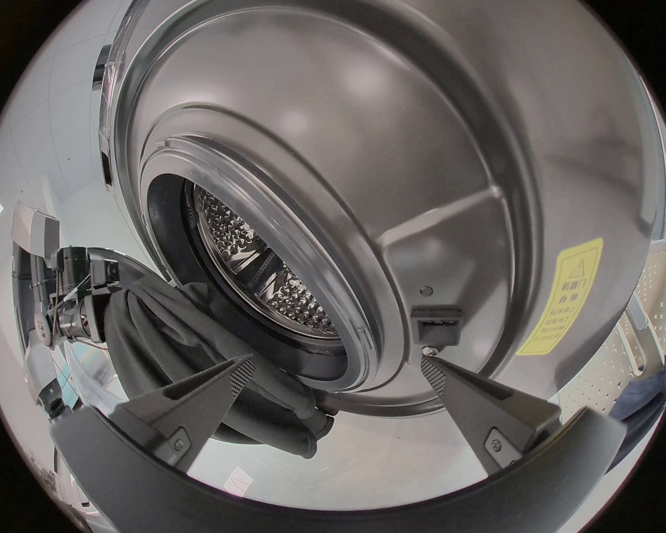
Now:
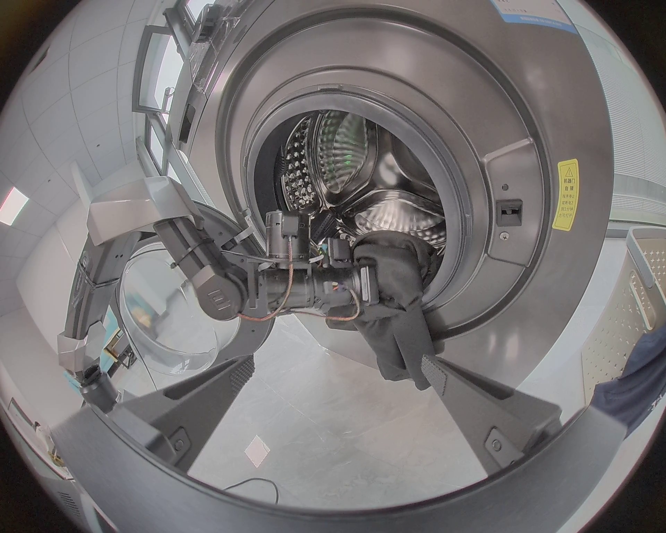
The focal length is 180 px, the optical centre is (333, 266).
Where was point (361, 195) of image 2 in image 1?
hidden
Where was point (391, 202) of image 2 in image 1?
hidden
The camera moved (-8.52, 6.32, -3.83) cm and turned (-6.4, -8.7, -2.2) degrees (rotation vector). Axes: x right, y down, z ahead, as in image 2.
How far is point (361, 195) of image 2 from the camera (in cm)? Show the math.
Match in image 1: hidden, so can't triangulate
Depth by eye ≈ 49.7 cm
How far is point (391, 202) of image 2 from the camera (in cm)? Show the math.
Match in image 1: hidden, so can't triangulate
Depth by eye ≈ 46.3 cm
